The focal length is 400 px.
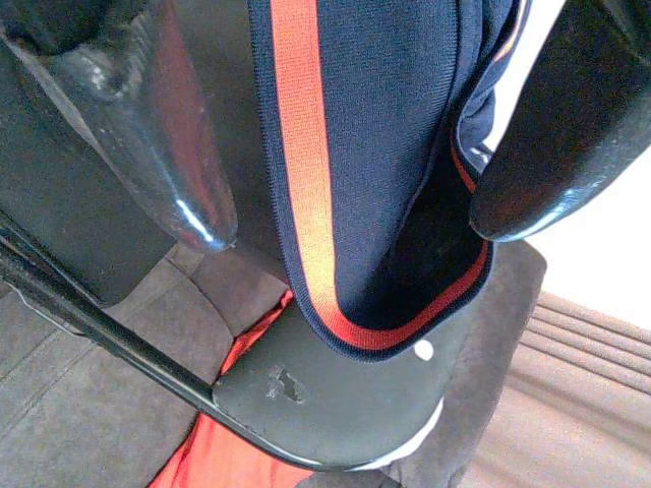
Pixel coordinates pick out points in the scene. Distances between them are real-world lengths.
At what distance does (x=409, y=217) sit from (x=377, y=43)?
6.4 cm

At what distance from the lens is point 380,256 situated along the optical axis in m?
0.153

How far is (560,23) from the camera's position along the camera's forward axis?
67 mm

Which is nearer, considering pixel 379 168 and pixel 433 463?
pixel 379 168

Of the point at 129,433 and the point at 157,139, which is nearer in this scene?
the point at 157,139

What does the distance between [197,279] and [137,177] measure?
1.705ft

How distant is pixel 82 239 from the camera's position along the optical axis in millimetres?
366

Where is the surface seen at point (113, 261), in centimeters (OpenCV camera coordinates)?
(-21.8, 1.4, 41.4)

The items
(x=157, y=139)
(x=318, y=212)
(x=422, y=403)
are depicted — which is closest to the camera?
(x=157, y=139)

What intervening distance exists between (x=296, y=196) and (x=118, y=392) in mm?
440

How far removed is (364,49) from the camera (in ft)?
0.369

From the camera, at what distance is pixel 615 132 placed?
6.4cm

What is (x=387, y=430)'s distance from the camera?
34.3cm

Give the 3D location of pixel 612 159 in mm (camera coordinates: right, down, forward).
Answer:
(48, -15, 68)

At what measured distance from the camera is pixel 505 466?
1033mm

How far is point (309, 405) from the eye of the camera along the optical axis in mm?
322

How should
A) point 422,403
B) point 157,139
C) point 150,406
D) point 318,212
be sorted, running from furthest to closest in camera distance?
1. point 150,406
2. point 422,403
3. point 318,212
4. point 157,139

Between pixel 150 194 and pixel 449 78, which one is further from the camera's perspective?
pixel 449 78

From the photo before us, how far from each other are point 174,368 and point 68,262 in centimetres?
16.0

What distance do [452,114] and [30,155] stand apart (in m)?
0.300

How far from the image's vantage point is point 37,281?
0.934 ft

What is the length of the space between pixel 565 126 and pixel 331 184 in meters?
0.069

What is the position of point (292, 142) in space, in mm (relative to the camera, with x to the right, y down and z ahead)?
(-9, -29, 113)
